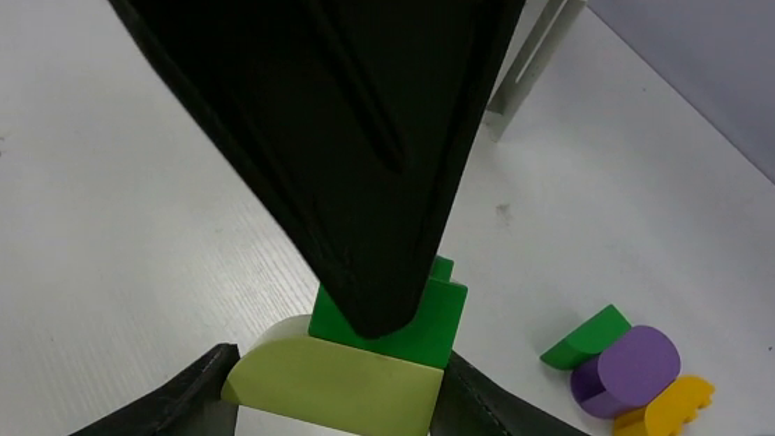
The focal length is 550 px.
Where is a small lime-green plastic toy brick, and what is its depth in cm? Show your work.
Position in the image: (596, 334)
Opposite edges: (553, 367), (621, 315)
Apparent size = √((621 - 553)² + (367 - 315)²) = 86 px
Real size ≈ 5.2 cm
Distance from the camera = focal length × real size / apparent size = 550 × 5.2 / 86 = 33.3 cm
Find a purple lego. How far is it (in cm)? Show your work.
Position in the image: (619, 380)
Opposite edges: (582, 407), (672, 343)
Apparent size = √((672 - 582)² + (407 - 343)²) = 110 px
Real size ≈ 6.9 cm
Distance from the camera = focal length × real size / apparent size = 550 × 6.9 / 110 = 34.5 cm
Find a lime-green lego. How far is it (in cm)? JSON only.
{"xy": [423, 341], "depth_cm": 12.1}
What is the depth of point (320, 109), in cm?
7.7
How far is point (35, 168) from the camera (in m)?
0.361
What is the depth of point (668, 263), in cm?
41.2
